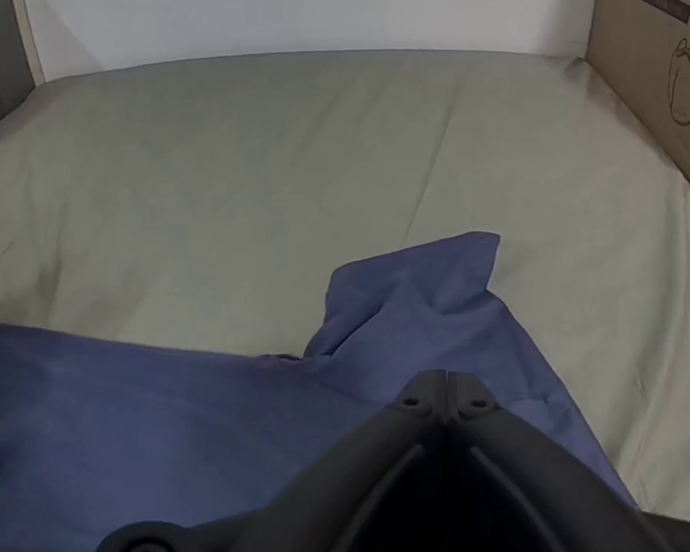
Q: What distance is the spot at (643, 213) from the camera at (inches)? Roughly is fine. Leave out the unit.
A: 16
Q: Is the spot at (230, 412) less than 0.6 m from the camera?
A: Yep
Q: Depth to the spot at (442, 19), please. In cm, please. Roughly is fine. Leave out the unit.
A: 82
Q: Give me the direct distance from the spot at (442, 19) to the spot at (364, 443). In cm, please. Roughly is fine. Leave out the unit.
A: 97
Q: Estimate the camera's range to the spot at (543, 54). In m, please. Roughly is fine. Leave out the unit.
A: 0.84
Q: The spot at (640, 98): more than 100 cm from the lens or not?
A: Nope
